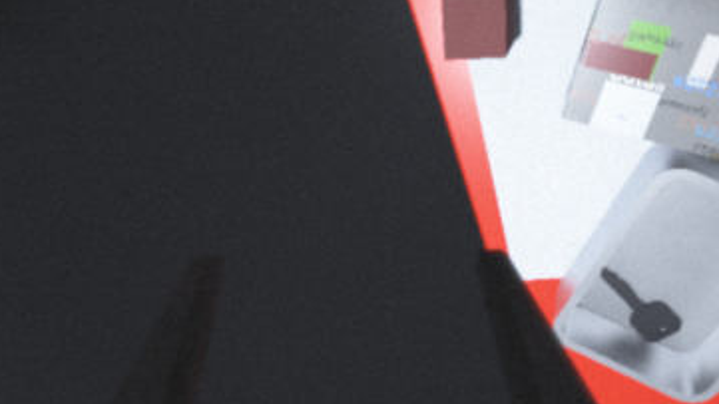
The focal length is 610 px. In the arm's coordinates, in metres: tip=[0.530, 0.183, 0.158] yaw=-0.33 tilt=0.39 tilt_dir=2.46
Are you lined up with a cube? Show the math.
Cube: pixel (479, 20)
Spot straight below the gripper: (500, 37)
Offset right in the picture ~ -0.010 m
Offset up in the picture ~ 0.006 m
Picture right, in the arm's axes = (cos(yaw), sin(yaw)) = (cos(-0.33), sin(-0.33)) = (0.946, -0.324)
Picture up, in the arm's axes = (-sin(yaw), cos(yaw)) = (0.324, 0.946)
Move = offset right * picture right + offset up * picture up = -0.010 * (0.946, -0.324) + 0.006 * (0.324, 0.946) = (-0.008, 0.009) m
Goal = tip + move = (0.530, 0.183) + (-0.008, 0.009) = (0.522, 0.192) m
Length of the move = sqrt((-0.008)**2 + 0.009**2) = 0.012 m
Lined up (within 0.02 m)? 0.012 < 0.02, so yes
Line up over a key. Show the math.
Key: pixel (644, 313)
Spot straight below the gripper: (500, 37)
Offset right in the picture ~ 0.083 m
Offset up in the picture ~ -0.135 m
Picture right, in the arm's axes = (cos(yaw), sin(yaw)) = (cos(-0.33), sin(-0.33)) = (0.946, -0.324)
Picture up, in the arm's axes = (-sin(yaw), cos(yaw)) = (0.324, 0.946)
Move = offset right * picture right + offset up * picture up = 0.083 * (0.946, -0.324) + (-0.135) * (0.324, 0.946) = (0.035, -0.155) m
Goal = tip + move = (0.530, 0.183) + (0.035, -0.155) = (0.565, 0.028) m
Length of the move = sqrt(0.035**2 + (-0.155)**2) = 0.159 m
Lined up already (within 0.02 m)? 0.159 >= 0.02, so no
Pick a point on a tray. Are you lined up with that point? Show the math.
Tray: pixel (696, 269)
Spot straight below the gripper: (500, 37)
Offset right in the picture ~ 0.101 m
Offset up in the picture ~ -0.108 m
Picture right, in the arm's axes = (cos(yaw), sin(yaw)) = (cos(-0.33), sin(-0.33)) = (0.946, -0.324)
Picture up, in the arm's axes = (-sin(yaw), cos(yaw)) = (0.324, 0.946)
Move = offset right * picture right + offset up * picture up = 0.101 * (0.946, -0.324) + (-0.108) * (0.324, 0.946) = (0.061, -0.135) m
Goal = tip + move = (0.530, 0.183) + (0.061, -0.135) = (0.591, 0.048) m
Length of the move = sqrt(0.061**2 + (-0.135)**2) = 0.148 m
Lined up (within 0.02 m)? 0.148 >= 0.02, so no
